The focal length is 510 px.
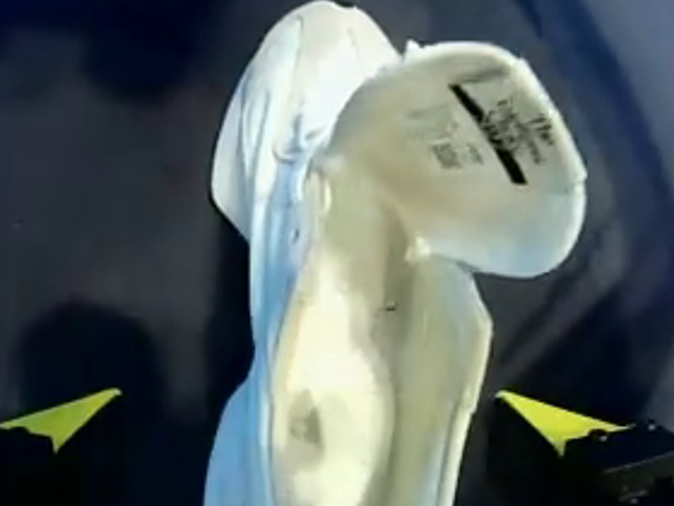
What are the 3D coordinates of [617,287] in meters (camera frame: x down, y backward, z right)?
(0.030, -0.337, 0.208)

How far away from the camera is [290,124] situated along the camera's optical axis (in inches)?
7.79

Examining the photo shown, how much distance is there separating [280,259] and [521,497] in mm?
100

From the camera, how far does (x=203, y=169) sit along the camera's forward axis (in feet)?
0.842

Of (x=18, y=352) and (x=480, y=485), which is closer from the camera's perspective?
(x=18, y=352)

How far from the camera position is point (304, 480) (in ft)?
0.635

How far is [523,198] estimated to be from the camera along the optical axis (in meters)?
0.135

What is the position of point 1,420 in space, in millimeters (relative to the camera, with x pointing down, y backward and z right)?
(84, -196, -158)

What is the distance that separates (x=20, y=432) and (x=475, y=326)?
13.6cm

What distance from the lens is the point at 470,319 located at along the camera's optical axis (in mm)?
166

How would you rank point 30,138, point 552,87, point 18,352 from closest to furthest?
point 18,352 < point 30,138 < point 552,87

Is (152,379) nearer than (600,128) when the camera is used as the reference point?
Yes

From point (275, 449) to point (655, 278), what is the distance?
1.134ft

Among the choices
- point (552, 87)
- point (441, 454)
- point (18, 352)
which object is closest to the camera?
point (441, 454)

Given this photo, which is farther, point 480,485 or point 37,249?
point 480,485

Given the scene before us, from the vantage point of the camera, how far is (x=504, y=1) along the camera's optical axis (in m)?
0.373

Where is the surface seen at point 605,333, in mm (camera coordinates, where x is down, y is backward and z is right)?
(60, -323, 190)

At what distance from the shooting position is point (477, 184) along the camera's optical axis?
0.468 feet

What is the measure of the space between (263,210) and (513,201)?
0.094m

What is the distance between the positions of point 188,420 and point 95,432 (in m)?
0.149

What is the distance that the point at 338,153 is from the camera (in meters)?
0.153

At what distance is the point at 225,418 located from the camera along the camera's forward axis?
226mm

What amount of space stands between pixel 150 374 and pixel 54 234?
0.083 metres
